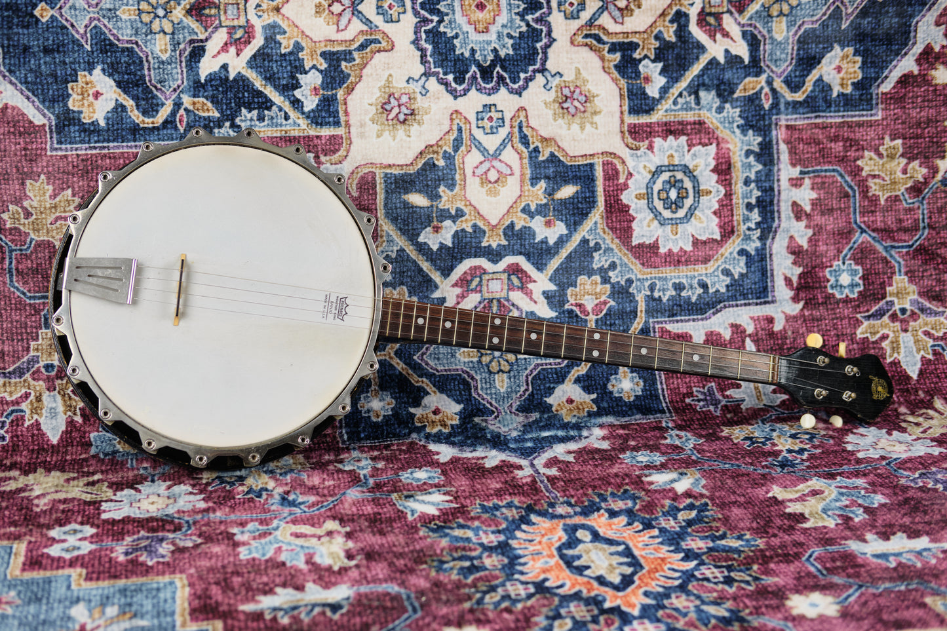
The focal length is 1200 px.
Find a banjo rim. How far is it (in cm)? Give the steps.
Location: (132, 424)
Opposite edges: (163, 458), (253, 131)
Apparent size = √((253 − 163)² + (458 − 131)²) = 339 px
True size ≈ 28.9 cm
Depth = focal length × true size ÷ apparent size = 1200 × 28.9 ÷ 339 = 102.3 cm
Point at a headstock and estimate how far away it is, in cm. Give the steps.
Location: (836, 382)
Opposite edges: (779, 369), (893, 393)
Apparent size = √((893 − 779)² + (393 − 369)²) = 116 px
True size ≈ 10.9 cm
Depth = focal length × true size ÷ apparent size = 1200 × 10.9 ÷ 116 = 112.8 cm
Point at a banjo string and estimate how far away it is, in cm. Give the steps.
Location: (571, 339)
Opposite edges: (135, 287), (822, 367)
Apparent size = √((822 − 135)² + (367 − 287)²) = 692 px
True size ≈ 62.8 cm
Depth = focal length × true size ÷ apparent size = 1200 × 62.8 ÷ 692 = 108.9 cm
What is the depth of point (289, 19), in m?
1.15
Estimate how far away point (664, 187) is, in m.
1.22
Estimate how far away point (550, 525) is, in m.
0.98
